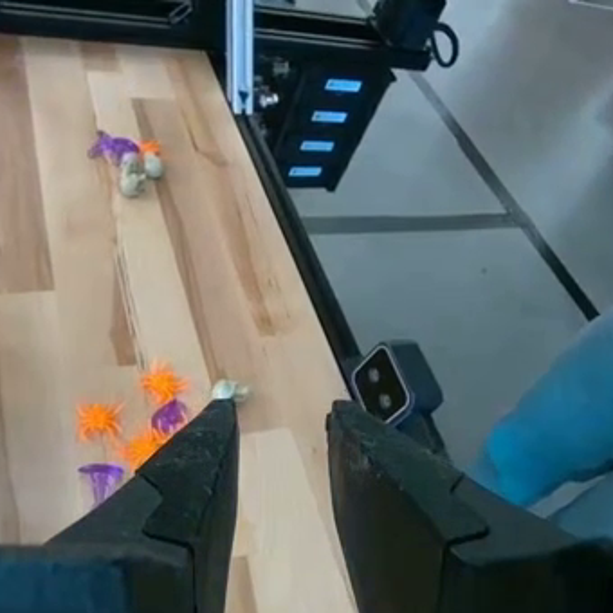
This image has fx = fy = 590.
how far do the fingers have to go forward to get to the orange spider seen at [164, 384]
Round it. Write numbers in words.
twenty-four centimetres

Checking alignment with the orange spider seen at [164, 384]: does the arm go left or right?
left

